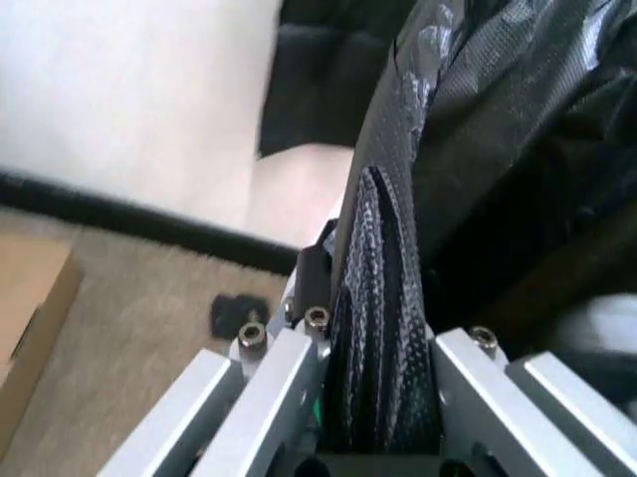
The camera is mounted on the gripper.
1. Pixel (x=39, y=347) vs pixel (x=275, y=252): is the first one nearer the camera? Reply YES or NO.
YES
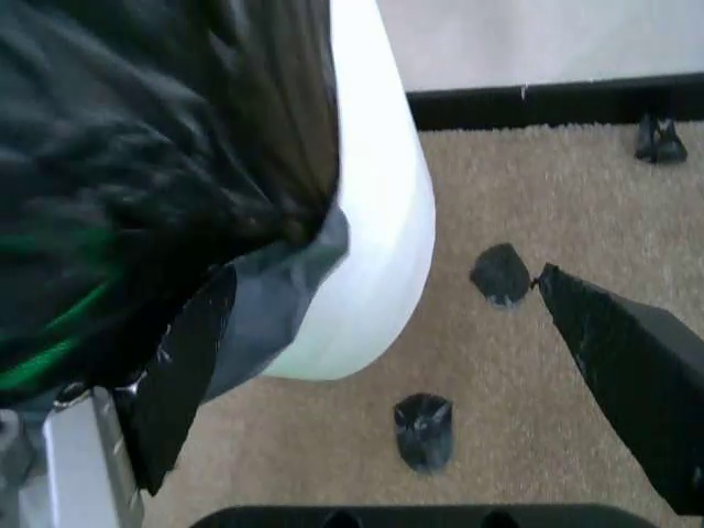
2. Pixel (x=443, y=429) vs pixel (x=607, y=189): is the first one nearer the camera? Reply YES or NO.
YES
